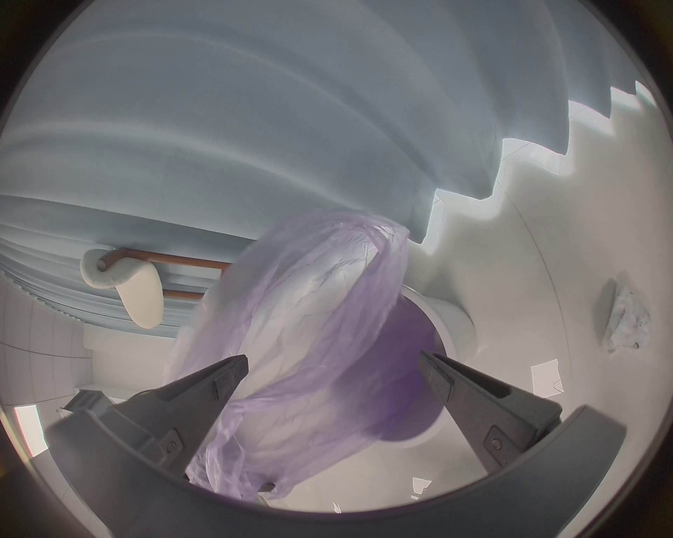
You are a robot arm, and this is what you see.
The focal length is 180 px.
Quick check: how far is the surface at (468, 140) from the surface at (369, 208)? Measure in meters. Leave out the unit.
0.174
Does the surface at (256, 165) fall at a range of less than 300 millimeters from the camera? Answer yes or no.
Yes
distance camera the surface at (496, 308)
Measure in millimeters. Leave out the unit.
273
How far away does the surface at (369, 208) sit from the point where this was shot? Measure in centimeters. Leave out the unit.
27.3
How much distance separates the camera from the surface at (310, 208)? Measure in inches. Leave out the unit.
15.0
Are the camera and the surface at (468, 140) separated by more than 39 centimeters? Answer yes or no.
No
